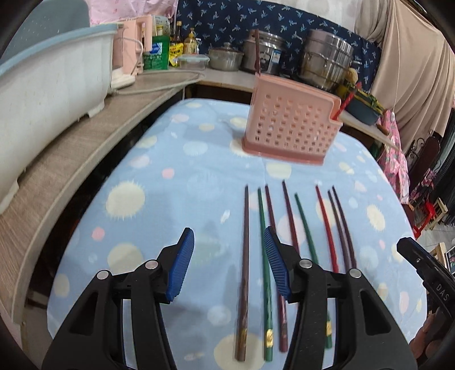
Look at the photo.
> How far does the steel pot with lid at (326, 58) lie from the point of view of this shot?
~56.9cm
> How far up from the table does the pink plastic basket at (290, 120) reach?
~14.4cm
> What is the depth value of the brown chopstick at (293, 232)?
~22.1cm
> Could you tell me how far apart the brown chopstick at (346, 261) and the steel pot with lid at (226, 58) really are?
~91.1cm
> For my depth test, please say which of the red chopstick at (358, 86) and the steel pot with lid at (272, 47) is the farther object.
The steel pot with lid
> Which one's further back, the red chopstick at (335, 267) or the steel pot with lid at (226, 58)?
The steel pot with lid
